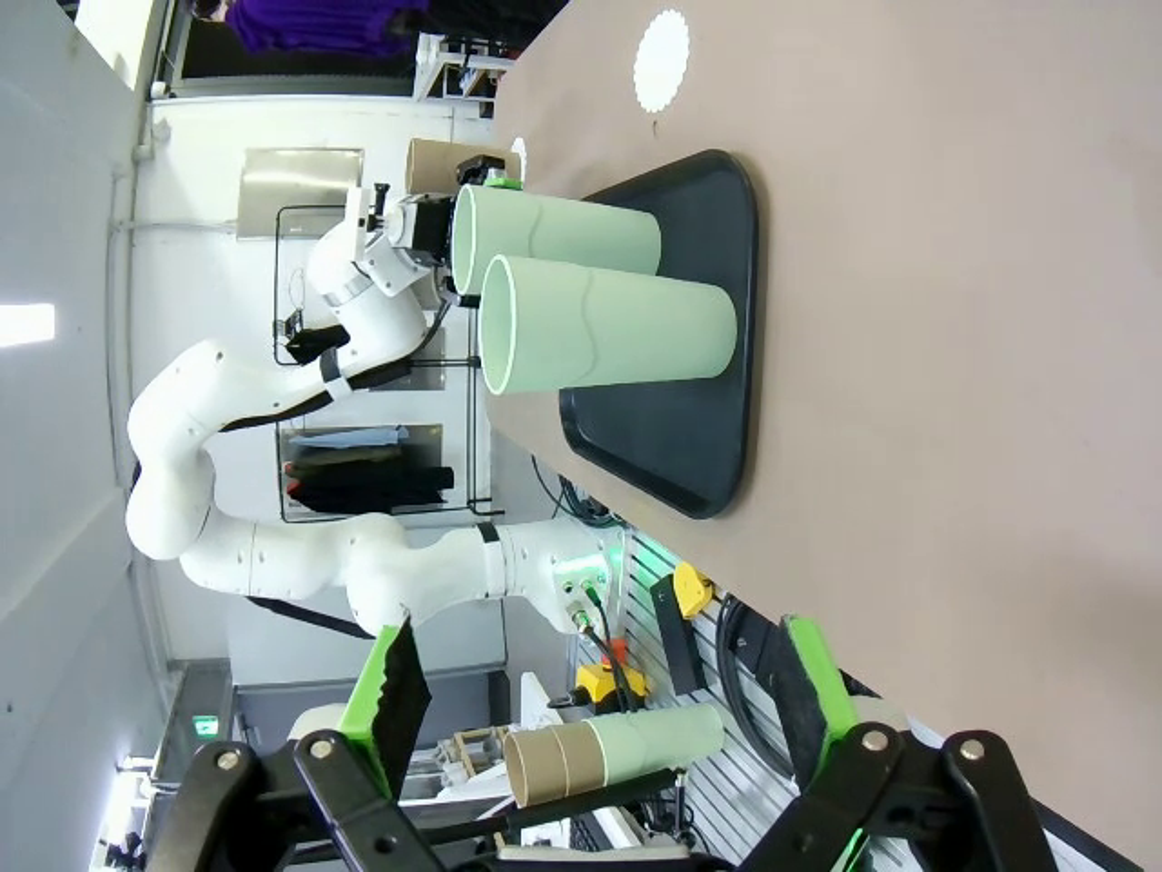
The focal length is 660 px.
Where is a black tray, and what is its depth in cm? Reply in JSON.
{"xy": [672, 436], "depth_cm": 52.0}
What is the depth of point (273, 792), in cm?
9.0
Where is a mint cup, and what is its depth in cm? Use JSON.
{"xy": [563, 326], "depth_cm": 37.4}
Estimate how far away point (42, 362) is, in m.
2.335
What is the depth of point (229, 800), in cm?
8.2
